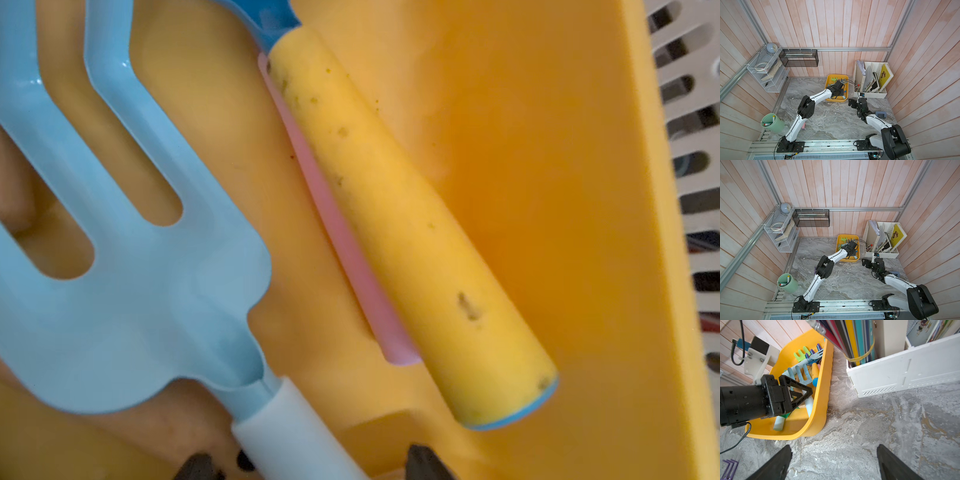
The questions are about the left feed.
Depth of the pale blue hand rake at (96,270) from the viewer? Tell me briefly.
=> Somewhere near 9.2 centimeters.
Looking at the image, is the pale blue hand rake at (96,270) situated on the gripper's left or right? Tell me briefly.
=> Should be left.
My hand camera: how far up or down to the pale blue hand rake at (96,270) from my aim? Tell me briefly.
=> Around 4.1 centimeters up, I think.
